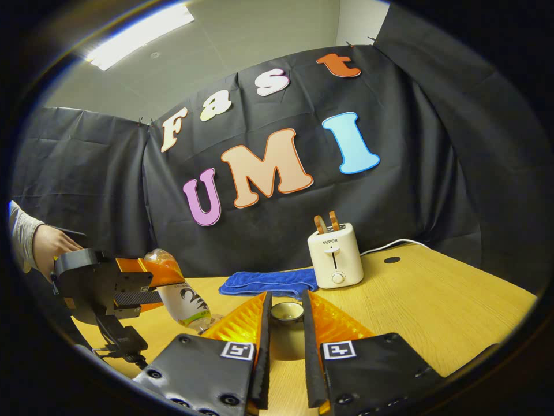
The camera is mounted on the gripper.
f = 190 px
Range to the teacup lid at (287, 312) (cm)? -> 11.5 cm, roughly.
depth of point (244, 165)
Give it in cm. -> About 85.0 cm.
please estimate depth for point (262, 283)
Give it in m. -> It's about 0.508 m away.
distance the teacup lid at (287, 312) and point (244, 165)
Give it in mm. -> 816 mm
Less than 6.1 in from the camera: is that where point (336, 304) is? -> no
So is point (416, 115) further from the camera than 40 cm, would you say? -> yes
